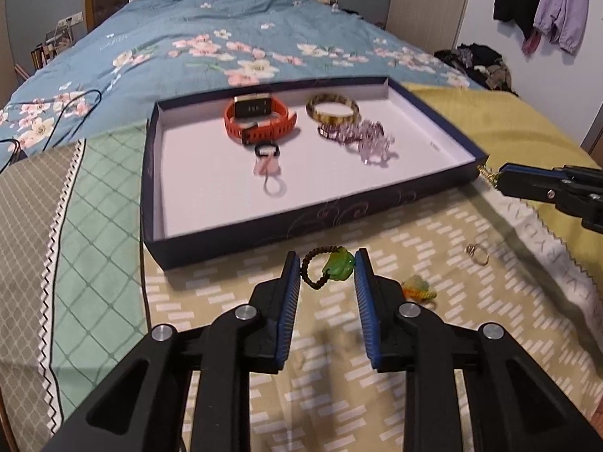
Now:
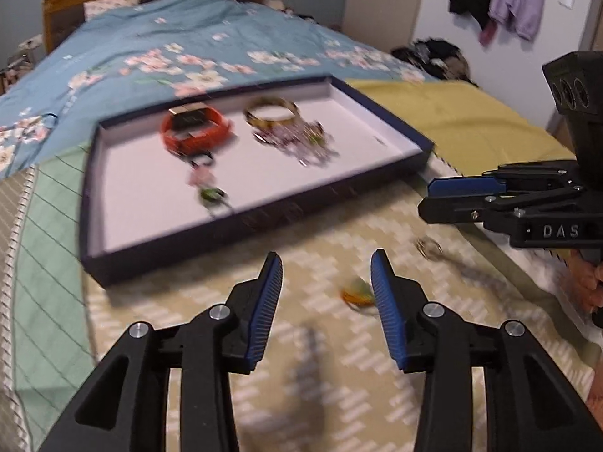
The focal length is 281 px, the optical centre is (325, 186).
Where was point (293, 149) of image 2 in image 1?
[357, 148]
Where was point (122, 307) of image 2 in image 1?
[184, 290]
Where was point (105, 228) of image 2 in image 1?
[165, 210]
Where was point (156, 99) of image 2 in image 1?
[209, 84]
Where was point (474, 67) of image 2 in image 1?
[516, 76]
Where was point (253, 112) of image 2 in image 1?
[316, 107]
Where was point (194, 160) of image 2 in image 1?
[259, 150]
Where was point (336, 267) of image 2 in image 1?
[397, 264]
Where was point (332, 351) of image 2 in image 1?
hidden
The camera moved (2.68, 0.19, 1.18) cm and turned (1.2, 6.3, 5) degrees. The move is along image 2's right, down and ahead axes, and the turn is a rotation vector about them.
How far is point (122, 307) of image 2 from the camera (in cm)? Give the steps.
Same point in image 1: (184, 290)
Lens distortion: too large to triangulate
Depth by eye ≈ 12.5 cm
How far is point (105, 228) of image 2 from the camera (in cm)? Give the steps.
Same point in image 1: (165, 210)
Lens distortion: too large to triangulate
Depth by eye ≈ 16.3 cm
